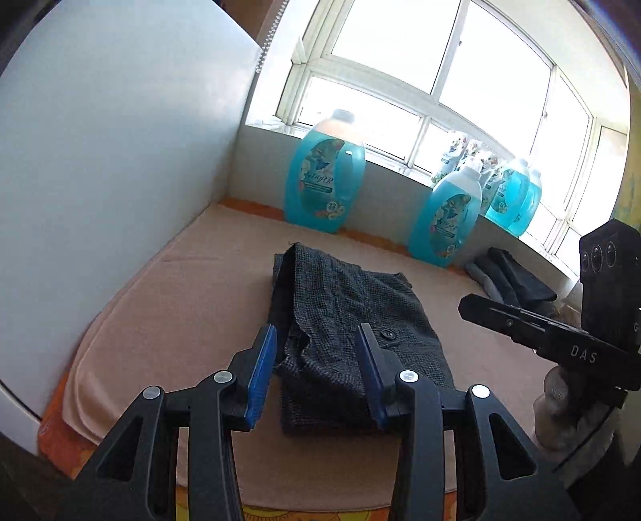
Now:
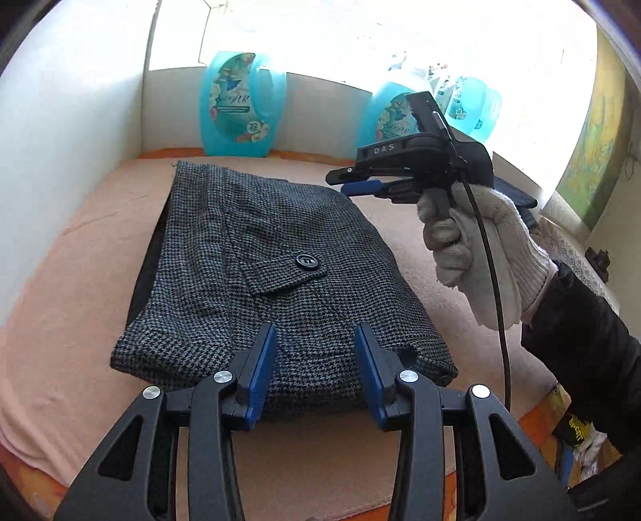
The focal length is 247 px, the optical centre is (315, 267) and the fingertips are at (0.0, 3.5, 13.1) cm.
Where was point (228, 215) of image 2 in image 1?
[337, 297]
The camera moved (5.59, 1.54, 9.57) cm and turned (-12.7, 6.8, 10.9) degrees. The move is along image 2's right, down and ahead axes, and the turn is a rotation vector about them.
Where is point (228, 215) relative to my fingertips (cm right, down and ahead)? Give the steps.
In image 1: (337, 297)
Lens distortion: small
Corrected for the turn = (337, 297) rotated by (12.7, -6.8, -10.9) degrees = (308, 240)
Disparity in x = 308 - 228 = 80 px
Pixels from centre = 308 - 315 = -7 px
Depth = (focal length * move right - pixels from centre * move ahead) / disparity = (247 * 5.59 - (-7) * 9.57) / 80 = (1380.73 - (-66.99)) / 80 = 1447.72 / 80 = 18.1 cm
Right of the camera ≈ -6.8 cm
Down from the camera ≈ -4.1 cm
From the fingertips = (right, down, depth) - fingertips = (-6.8, -4.1, 18.1) - (0.0, 3.5, 13.1) = (-6.8, -7.6, 5.0) cm
Would closing now pinch that exact spot? no
